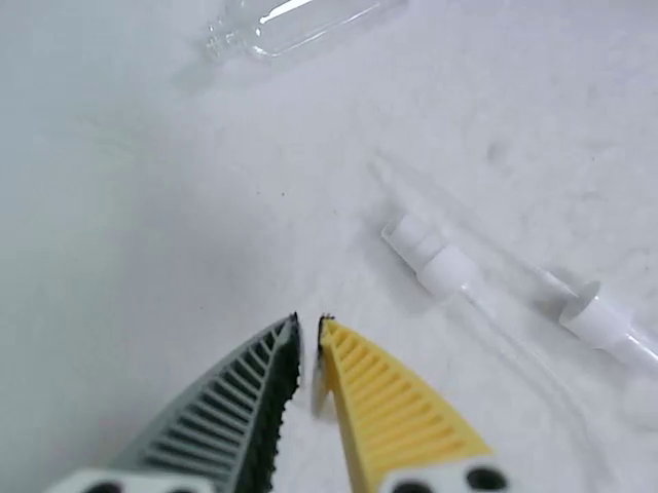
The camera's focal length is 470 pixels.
Operator: Estimate depth: pixel (579, 415).
Options: 0.513 m | 0.308 m | 0.185 m | 0.111 m
Robot: 0.185 m
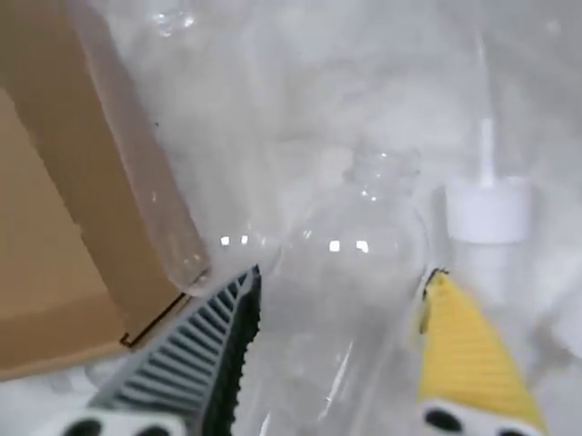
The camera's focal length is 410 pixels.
Operator: Estimate depth: pixel (309, 296).
Options: 0.153 m | 0.089 m
Robot: 0.153 m
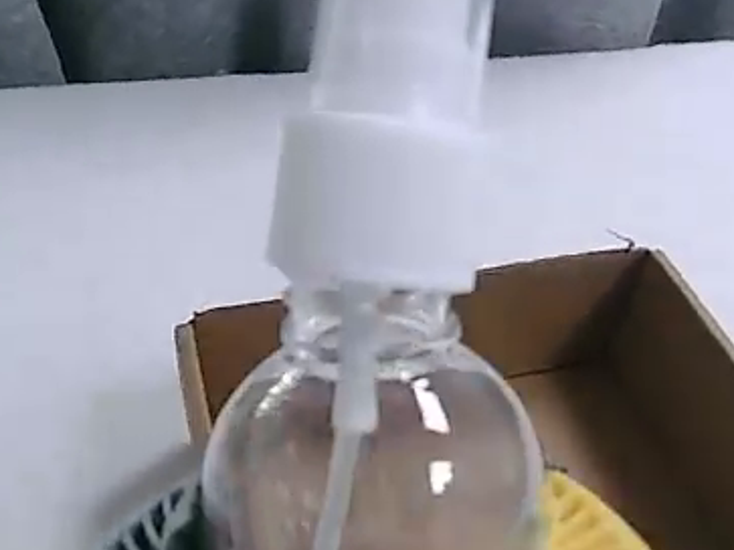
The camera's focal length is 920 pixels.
Operator: Estimate depth: the box at (674, 387).
Options: 0.572 m | 0.397 m | 0.276 m | 0.191 m
Robot: 0.276 m
